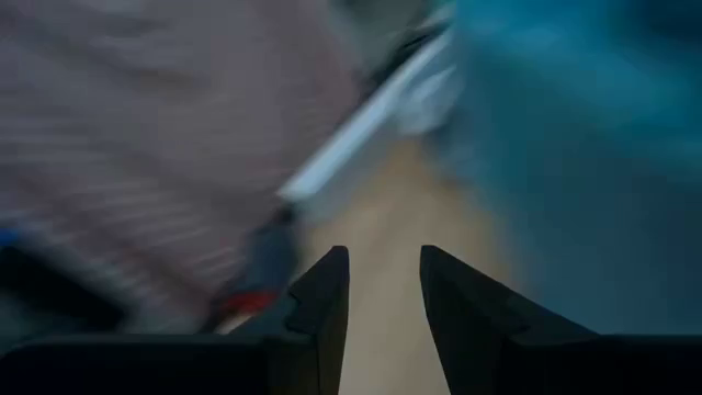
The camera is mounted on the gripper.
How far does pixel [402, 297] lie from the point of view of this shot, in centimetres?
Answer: It's roughly 35.3 cm from the lens.
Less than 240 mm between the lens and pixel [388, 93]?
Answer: No.
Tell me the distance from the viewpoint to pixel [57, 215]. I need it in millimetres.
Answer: 769 mm or so.
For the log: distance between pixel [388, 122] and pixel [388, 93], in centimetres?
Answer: roughly 5.9 cm
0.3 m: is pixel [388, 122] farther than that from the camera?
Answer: Yes.
